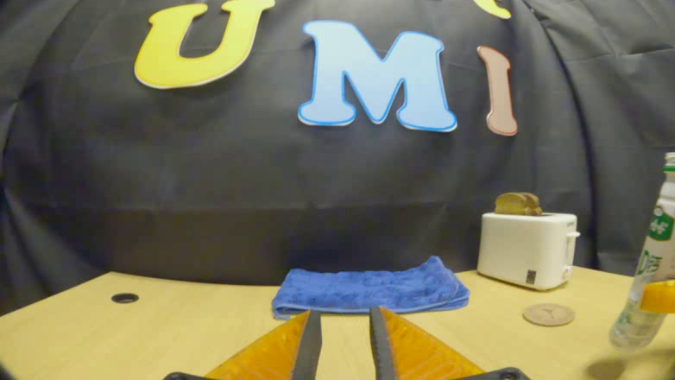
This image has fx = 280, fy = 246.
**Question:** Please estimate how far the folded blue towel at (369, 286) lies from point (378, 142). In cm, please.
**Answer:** About 34.6cm

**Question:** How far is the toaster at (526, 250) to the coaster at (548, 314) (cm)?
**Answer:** About 18.7cm

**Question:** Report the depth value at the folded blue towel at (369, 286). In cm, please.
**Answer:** About 50.1cm

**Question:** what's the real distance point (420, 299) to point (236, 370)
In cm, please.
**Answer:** About 44.3cm

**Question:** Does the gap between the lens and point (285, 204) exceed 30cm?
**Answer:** Yes

